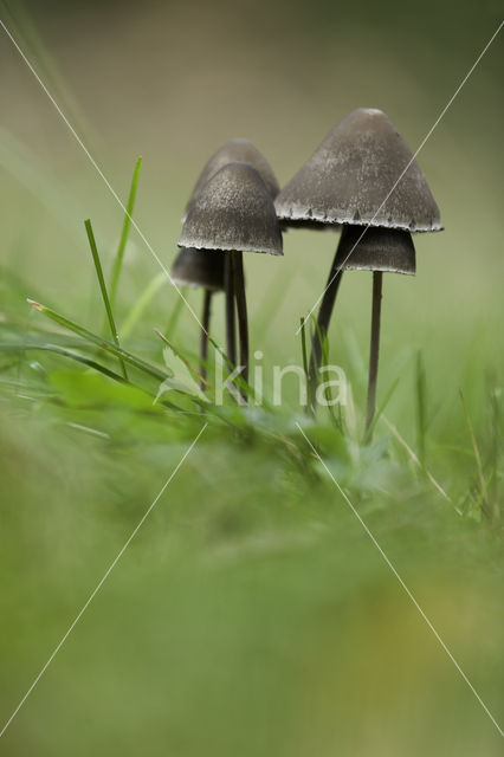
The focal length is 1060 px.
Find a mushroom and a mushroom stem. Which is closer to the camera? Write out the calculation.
Mushroom: at (356, 193), depth ~ 25.4 cm
Mushroom stem: at (324, 324), depth ~ 28.5 cm
Depths: 25.4 < 28.5
Closer to the camera: mushroom
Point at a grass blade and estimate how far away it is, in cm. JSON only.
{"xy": [103, 290], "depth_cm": 22.7}
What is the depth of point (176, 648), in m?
0.17
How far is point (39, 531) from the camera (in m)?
0.18
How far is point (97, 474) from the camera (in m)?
0.20
